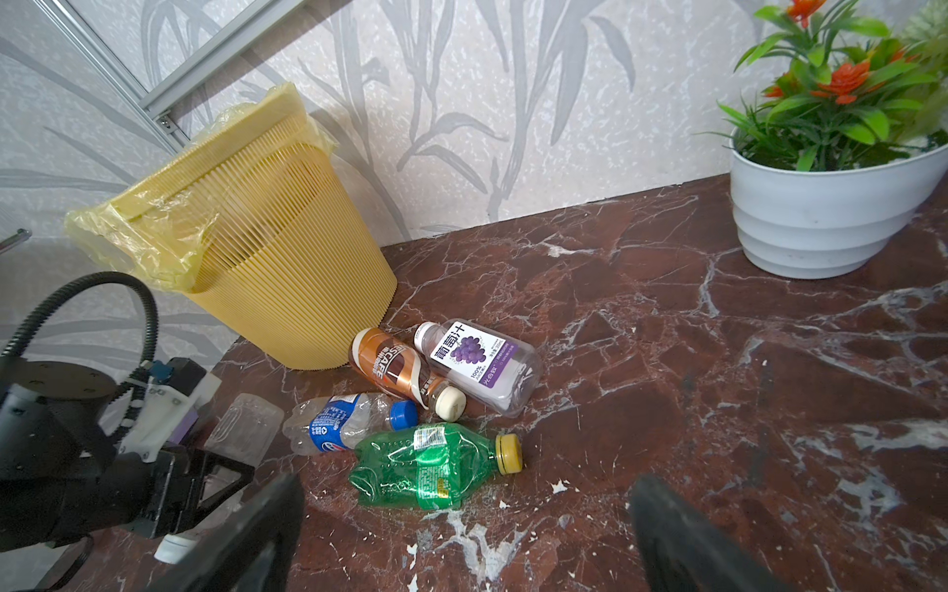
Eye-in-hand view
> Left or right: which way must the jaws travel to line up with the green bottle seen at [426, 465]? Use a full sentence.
Compared with the jaws, the green bottle seen at [426, 465] is off to the left.
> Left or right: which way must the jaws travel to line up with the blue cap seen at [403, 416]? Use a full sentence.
Compared with the jaws, the blue cap seen at [403, 416] is off to the left.
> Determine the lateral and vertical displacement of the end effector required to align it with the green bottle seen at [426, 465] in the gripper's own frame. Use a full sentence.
The in-plane displacement from the gripper axis to the green bottle seen at [426, 465] amounts to 3.0 centimetres to the left and 17.9 centimetres down.
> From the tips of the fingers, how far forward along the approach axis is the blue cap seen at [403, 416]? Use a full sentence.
The fingertips would come level with the blue cap seen at [403, 416] after a forward move of 20.4 centimetres.
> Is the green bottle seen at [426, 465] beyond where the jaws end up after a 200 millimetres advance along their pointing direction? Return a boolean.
false
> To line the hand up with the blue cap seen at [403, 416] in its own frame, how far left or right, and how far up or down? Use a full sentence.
The in-plane displacement from the gripper axis to the blue cap seen at [403, 416] amounts to 5.9 centimetres to the left and 17.8 centimetres down.
